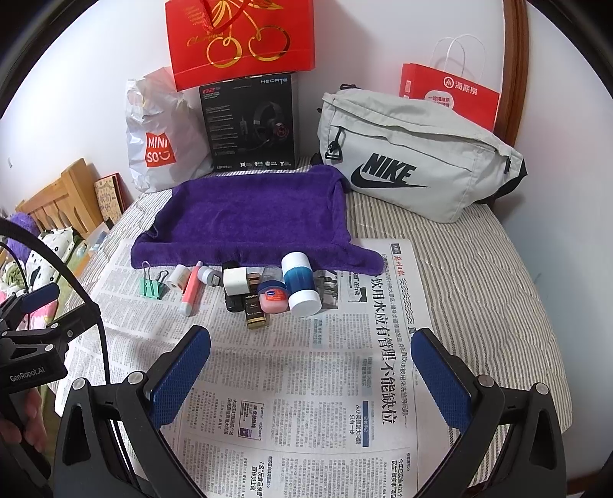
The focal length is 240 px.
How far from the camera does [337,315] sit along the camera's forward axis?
27.2 cm

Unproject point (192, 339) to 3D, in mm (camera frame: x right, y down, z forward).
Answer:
(-51, 34, 88)

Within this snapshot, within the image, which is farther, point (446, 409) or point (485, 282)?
point (485, 282)

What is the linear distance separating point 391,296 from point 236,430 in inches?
9.35

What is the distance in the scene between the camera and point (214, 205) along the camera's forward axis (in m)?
0.428

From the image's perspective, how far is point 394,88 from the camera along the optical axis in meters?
0.431

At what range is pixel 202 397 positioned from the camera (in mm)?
196

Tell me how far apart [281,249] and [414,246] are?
0.206 m

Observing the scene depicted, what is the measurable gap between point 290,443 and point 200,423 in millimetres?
94

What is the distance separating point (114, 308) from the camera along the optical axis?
268 mm

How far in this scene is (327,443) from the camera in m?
0.172

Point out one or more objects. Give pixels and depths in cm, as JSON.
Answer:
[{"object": "pink balm jar", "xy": [273, 300], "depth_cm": 26.6}, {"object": "grey Nike pouch", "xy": [414, 161], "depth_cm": 34.5}, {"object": "dark gold-tipped tube", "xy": [255, 313], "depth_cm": 26.4}, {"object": "blue-and-white bottle", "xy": [301, 284], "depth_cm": 26.5}]

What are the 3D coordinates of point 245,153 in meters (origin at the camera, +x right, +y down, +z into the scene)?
(-0.156, -0.253, 0.501)

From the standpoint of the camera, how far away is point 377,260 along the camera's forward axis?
0.301 m

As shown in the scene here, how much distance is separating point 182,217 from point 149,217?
105 millimetres

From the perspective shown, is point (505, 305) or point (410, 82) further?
point (410, 82)

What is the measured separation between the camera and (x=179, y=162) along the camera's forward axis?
1.473ft

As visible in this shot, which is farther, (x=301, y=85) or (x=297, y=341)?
(x=301, y=85)
